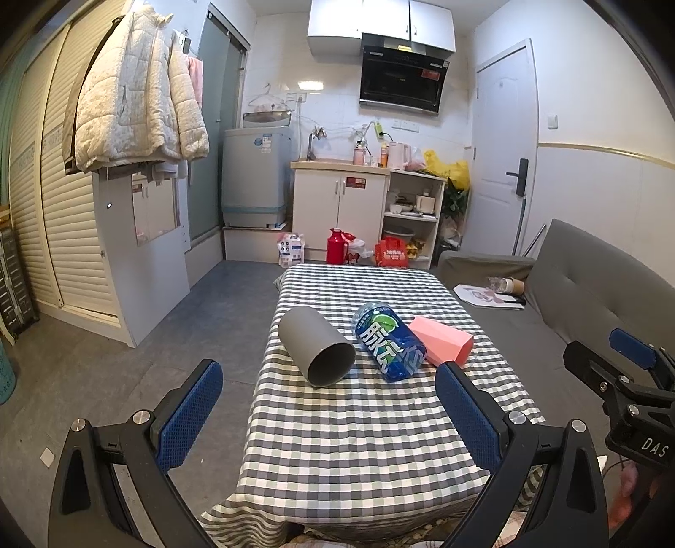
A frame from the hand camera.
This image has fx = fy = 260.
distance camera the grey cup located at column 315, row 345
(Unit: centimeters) 29.8 cm.
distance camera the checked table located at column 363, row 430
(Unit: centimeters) 26.0 cm.
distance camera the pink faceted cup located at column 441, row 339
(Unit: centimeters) 33.7 cm.
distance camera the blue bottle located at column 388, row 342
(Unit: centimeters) 31.8 cm.
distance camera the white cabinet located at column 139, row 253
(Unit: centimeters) 99.7 cm.
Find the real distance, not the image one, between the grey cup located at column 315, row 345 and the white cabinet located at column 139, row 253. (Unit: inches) 45.4 in.
